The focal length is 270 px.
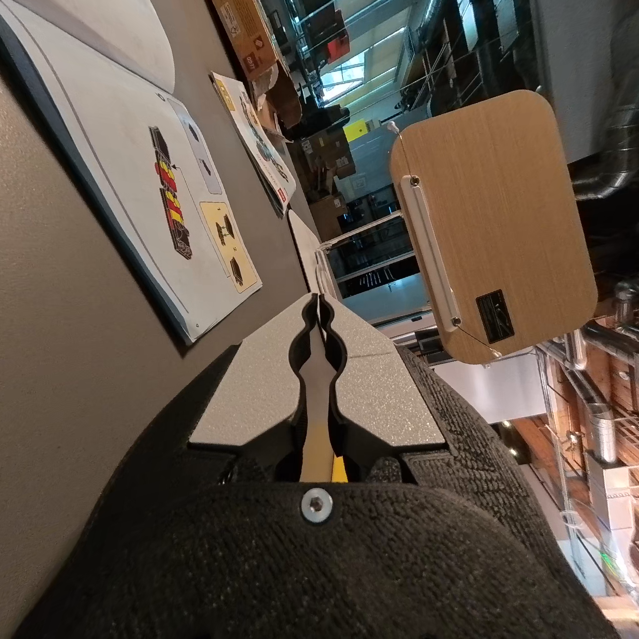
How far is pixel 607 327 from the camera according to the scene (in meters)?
2.833

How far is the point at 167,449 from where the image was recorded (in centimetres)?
6.4

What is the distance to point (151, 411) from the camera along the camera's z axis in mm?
98

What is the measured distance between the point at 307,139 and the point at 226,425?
4.179 metres

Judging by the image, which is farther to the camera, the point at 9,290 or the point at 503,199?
the point at 503,199

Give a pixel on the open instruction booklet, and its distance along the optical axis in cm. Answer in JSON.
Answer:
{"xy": [114, 145], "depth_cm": 11.1}

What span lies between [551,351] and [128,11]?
170.30 inches

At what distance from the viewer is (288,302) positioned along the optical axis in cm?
26.5

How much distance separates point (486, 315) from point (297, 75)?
556.2 cm

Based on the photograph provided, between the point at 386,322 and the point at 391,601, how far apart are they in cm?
440.9

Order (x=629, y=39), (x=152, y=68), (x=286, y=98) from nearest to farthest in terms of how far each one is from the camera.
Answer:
(x=152, y=68), (x=286, y=98), (x=629, y=39)

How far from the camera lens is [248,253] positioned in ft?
0.705

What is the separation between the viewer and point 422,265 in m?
0.366

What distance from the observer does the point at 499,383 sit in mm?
4862

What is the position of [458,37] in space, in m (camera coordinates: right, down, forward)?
(2.003, -4.066, 3.864)

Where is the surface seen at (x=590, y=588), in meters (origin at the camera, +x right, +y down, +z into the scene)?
(4.527, 4.482, 4.471)

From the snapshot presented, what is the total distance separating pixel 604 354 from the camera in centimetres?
374.8

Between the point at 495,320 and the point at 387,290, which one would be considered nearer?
the point at 495,320
